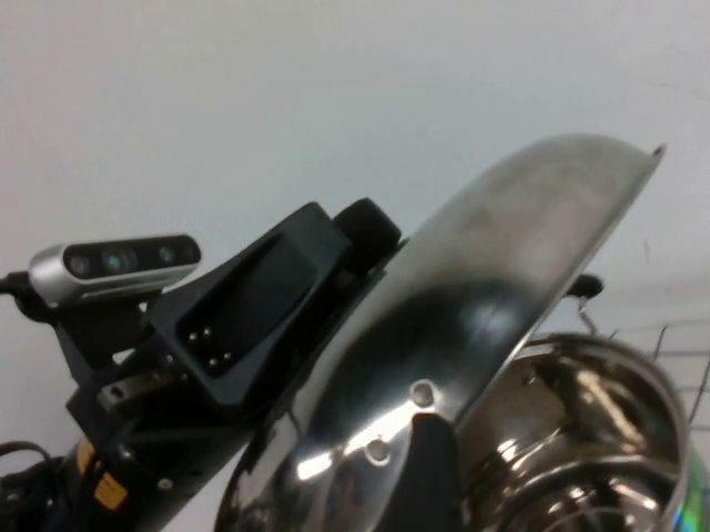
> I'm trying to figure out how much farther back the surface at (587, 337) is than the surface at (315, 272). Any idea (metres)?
0.219
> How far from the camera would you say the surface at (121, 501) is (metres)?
0.242
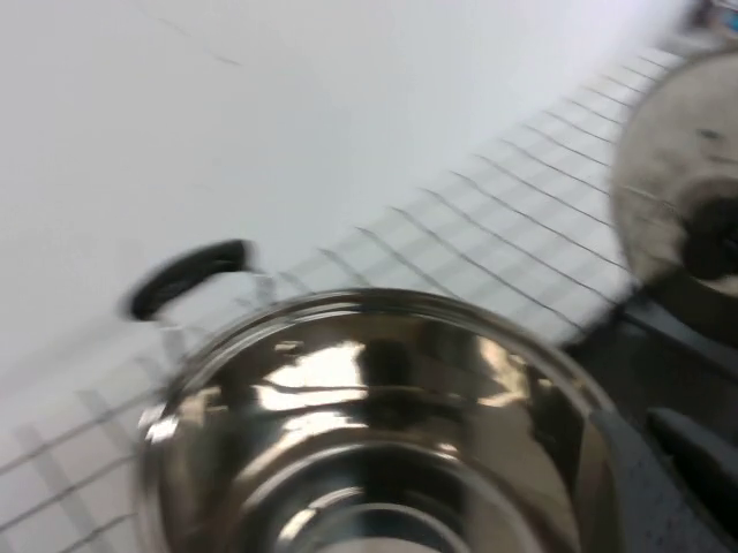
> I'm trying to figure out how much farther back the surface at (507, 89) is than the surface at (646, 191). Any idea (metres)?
0.349
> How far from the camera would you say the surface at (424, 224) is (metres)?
0.722
